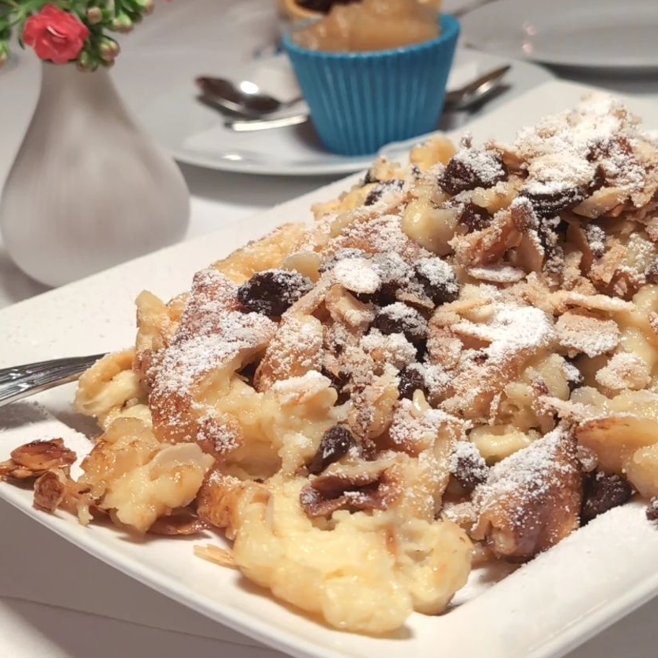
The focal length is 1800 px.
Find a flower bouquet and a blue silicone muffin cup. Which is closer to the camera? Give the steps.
Flower bouquet: pixel (73, 29), depth ≈ 68.3 cm
Blue silicone muffin cup: pixel (376, 89), depth ≈ 78.7 cm
Compare the depths: 68.3 < 78.7
Answer: flower bouquet
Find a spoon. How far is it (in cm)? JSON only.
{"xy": [450, 99], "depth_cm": 84.7}
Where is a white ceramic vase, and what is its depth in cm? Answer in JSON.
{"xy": [88, 183], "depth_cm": 70.0}
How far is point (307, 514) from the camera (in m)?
0.524
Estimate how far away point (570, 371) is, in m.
0.562
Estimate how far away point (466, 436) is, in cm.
55.4
